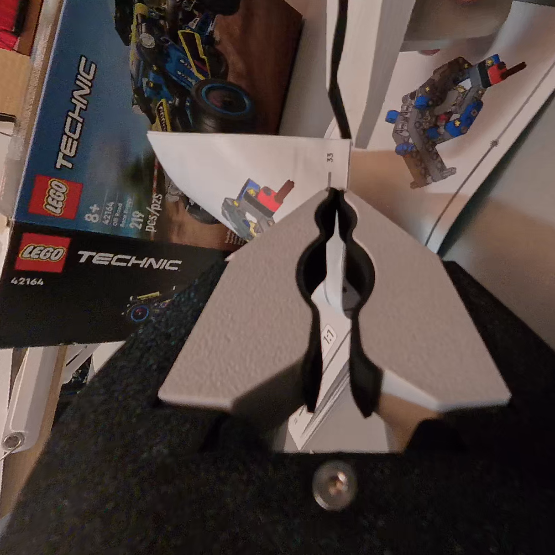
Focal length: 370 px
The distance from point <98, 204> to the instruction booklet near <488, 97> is 21.4 centimetres.
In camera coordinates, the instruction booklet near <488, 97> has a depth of 15.2 centimetres.
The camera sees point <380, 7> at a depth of 10.1 centimetres.
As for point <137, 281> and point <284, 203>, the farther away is point <137, 281>.
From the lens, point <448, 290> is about 8.3 centimetres away.
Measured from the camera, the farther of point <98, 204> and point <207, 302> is point <98, 204>.
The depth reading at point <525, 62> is 14.1 centimetres.
